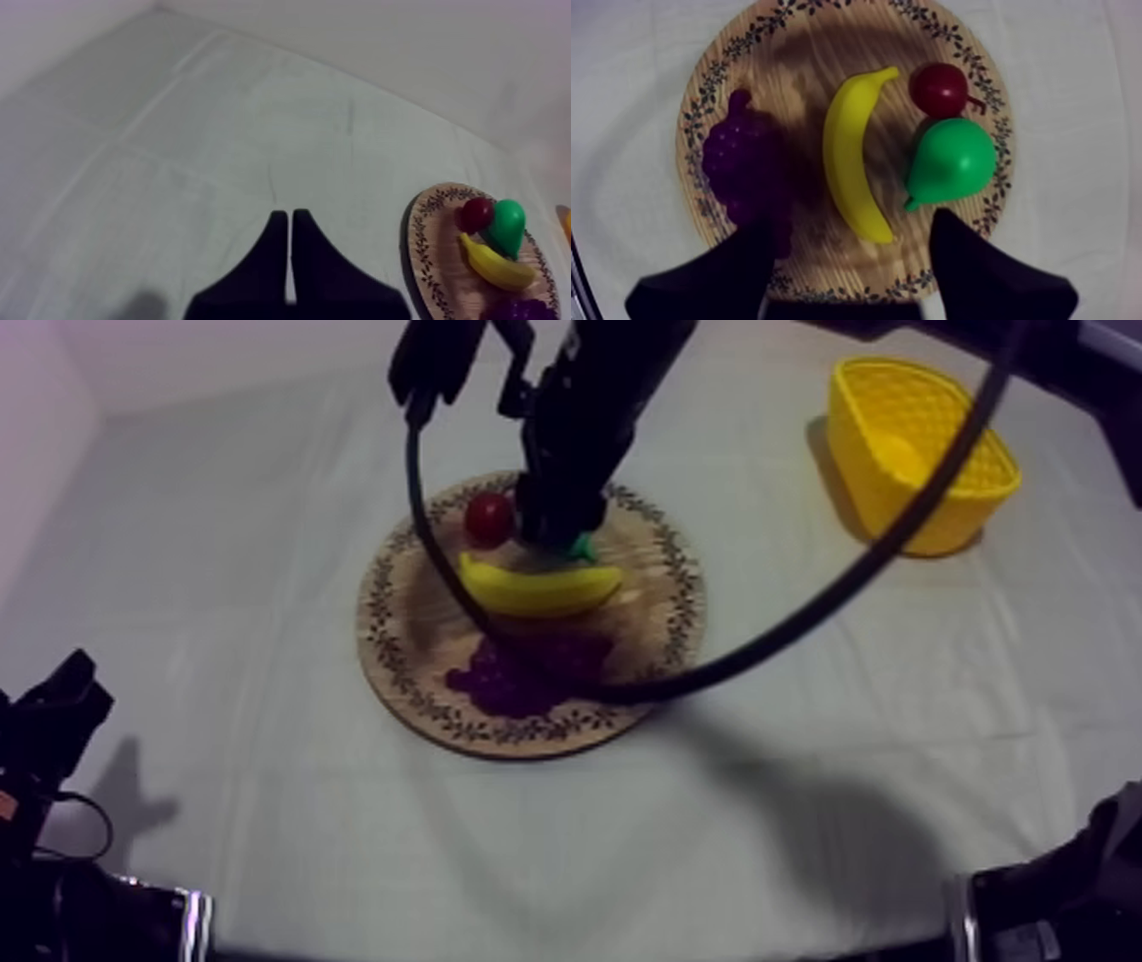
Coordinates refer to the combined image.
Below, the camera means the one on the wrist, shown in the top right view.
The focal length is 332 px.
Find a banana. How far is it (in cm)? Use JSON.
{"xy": [855, 162], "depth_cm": 24.8}
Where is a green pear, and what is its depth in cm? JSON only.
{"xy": [950, 162], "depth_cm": 24.2}
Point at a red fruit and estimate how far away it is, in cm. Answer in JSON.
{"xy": [937, 89], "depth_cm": 24.8}
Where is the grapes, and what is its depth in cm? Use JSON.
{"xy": [745, 175], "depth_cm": 21.9}
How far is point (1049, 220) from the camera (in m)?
0.33
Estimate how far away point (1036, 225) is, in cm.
32.2
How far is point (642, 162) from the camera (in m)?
0.24
